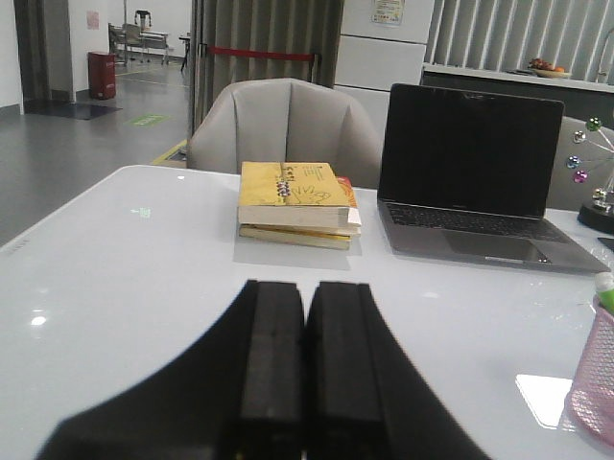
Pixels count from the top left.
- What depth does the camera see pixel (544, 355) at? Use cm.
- 46 cm.
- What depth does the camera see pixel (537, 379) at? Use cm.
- 42 cm.
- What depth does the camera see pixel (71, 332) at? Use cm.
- 42 cm.
